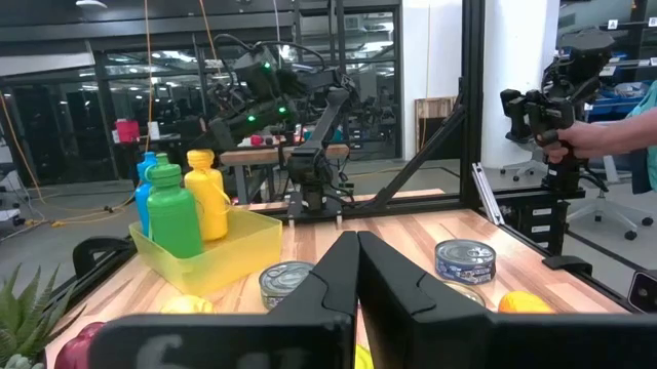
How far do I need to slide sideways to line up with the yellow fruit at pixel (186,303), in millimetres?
About 168 mm to the left.
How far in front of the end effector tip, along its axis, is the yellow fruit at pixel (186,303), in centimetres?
About 19.8 cm along the axis.
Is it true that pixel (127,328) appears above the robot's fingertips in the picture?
No.
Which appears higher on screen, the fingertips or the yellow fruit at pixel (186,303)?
The fingertips are higher in the frame.
